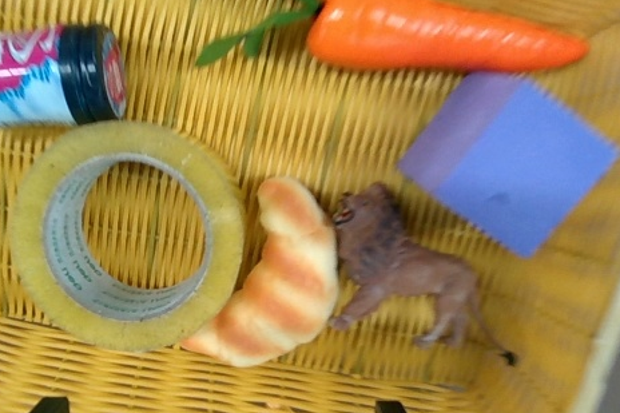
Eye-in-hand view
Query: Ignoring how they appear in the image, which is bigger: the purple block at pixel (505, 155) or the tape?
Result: The tape
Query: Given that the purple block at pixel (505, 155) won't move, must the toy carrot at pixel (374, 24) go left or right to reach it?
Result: Right
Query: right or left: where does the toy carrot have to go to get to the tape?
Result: Left
